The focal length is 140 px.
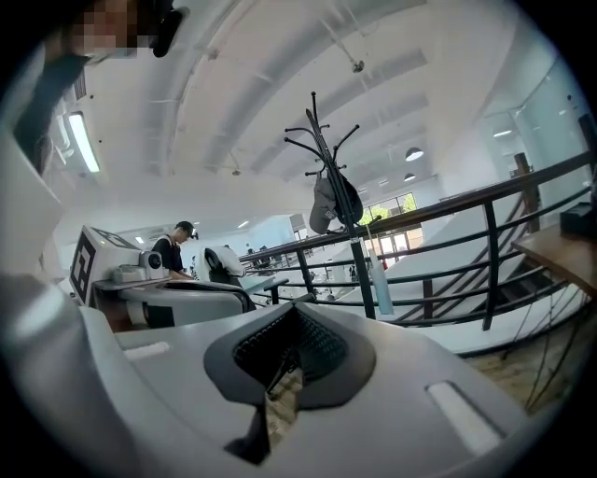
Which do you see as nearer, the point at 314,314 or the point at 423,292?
the point at 314,314

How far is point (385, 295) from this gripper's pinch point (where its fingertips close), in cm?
66.4

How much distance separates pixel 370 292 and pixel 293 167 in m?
4.92

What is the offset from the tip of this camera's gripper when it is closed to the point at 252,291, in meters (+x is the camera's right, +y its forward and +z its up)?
(-0.414, 1.109, -0.462)

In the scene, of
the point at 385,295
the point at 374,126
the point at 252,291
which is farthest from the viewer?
the point at 374,126

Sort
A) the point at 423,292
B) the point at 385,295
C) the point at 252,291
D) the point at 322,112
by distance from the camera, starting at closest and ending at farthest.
the point at 385,295 < the point at 252,291 < the point at 423,292 < the point at 322,112

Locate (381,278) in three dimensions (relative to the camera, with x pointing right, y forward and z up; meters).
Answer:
(0.389, 0.583, -0.199)

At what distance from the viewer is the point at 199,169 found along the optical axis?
123.52 inches

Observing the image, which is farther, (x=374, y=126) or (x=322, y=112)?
(x=374, y=126)

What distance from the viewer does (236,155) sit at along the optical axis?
323.0cm

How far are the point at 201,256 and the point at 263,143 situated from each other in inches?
139.53

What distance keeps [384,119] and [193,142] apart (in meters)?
4.68

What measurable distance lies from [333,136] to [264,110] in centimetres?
219.3

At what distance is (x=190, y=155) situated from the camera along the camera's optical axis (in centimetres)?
249.7

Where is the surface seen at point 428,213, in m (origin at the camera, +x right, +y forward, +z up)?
(0.756, 0.638, 0.131)

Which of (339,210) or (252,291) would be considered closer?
(339,210)

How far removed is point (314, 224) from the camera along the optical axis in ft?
2.20

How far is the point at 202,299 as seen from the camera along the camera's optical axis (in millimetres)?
88

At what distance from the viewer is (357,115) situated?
9.084 feet

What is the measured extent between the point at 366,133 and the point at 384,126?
580 mm

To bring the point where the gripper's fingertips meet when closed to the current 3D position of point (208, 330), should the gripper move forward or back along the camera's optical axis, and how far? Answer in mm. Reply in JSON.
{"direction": "back", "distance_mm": 49}

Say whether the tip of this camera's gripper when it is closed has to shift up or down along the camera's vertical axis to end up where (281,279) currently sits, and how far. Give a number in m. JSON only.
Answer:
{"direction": "down", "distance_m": 0.361}

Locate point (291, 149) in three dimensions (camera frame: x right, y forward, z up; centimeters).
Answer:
(-19.3, 378.6, 254.3)

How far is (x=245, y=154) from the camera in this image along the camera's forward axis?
10.965 feet

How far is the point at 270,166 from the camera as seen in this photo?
14.307 ft

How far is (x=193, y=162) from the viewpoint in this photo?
2.78 m

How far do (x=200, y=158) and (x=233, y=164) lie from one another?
928mm
